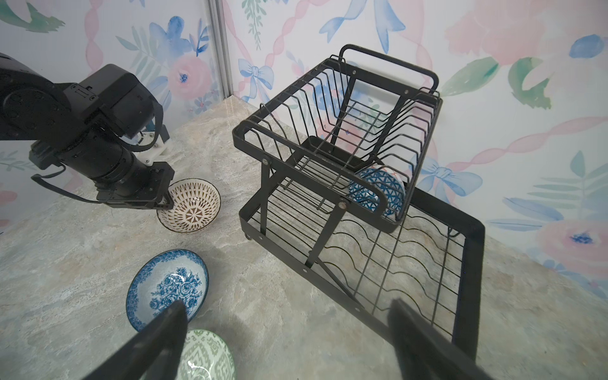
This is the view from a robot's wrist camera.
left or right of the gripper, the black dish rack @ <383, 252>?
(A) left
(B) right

(B) right

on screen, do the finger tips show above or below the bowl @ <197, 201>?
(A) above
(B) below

(B) below

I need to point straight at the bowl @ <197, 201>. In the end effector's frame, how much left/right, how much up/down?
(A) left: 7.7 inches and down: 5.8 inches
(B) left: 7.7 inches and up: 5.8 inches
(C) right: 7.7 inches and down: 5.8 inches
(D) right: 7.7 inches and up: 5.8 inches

(A) left: 7.7 inches and down: 5.8 inches

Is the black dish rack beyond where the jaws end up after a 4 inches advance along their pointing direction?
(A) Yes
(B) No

(A) Yes

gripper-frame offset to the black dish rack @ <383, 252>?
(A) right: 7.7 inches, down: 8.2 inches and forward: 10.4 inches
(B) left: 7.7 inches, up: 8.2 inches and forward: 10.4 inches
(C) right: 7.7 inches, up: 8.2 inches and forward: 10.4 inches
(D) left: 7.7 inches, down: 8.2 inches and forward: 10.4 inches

(A) right: 7.7 inches, down: 8.2 inches and forward: 10.4 inches

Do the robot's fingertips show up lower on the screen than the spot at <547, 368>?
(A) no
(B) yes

(A) no

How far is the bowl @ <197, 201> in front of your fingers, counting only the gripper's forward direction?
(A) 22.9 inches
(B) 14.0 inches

(B) 14.0 inches

